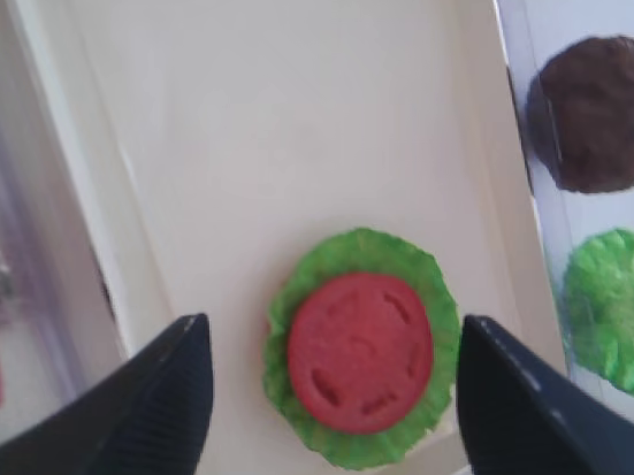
Given point (625, 350) and point (372, 229), return the one farther from the camera. Reply in plain English.
Answer:
Between point (625, 350) and point (372, 229), the more distant from the lens is point (625, 350).
I want the depth gap: how far behind point (221, 0) is point (414, 446)? Reply in plain English.
Answer:
The depth gap between point (221, 0) and the farther point (414, 446) is 65 mm.
How much further from the camera does point (468, 148) appear to be than point (119, 22)? Reply in plain English.
Answer:
The front-to-back separation from point (119, 22) back to point (468, 148) is 89 mm.
Compute the depth of point (304, 331) in camera coordinates. Reply in plain English.
Answer:
The distance from the camera to point (304, 331) is 279 mm.
what is distance between point (625, 350) and point (304, 331)
Reply in plain English.
Answer:
Between point (625, 350) and point (304, 331), the distance is 238 mm.
Tell me the distance between point (414, 446) and point (221, 0). Reply in plain English.
Answer:
distance from point (414, 446) to point (221, 0) is roughly 274 mm
